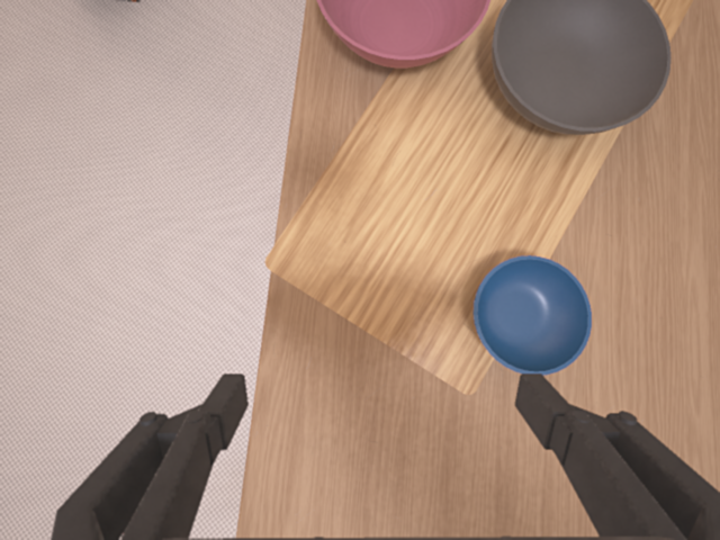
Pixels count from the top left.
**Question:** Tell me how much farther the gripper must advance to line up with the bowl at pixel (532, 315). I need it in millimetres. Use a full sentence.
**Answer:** In the pointing direction, the distance still to close between the jaws and the bowl at pixel (532, 315) is 127 millimetres.

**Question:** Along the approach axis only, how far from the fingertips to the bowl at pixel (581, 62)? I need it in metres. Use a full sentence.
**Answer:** The along-axis distance from the fingertips to the bowl at pixel (581, 62) works out to 0.222 metres.

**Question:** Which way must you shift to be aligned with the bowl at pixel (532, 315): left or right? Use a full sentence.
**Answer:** With the gripper as reference, the bowl at pixel (532, 315) sits to the right.

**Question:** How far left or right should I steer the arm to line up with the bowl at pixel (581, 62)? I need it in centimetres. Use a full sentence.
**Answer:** Laterally, the bowl at pixel (581, 62) lies away from the gripper tips by 19.8 centimetres to the right.

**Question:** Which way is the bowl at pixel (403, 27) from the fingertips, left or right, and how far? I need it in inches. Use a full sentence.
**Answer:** Compared with the fingertips, the bowl at pixel (403, 27) sits off to the side by 1.3 inches to the right.

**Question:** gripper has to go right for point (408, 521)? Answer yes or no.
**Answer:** yes

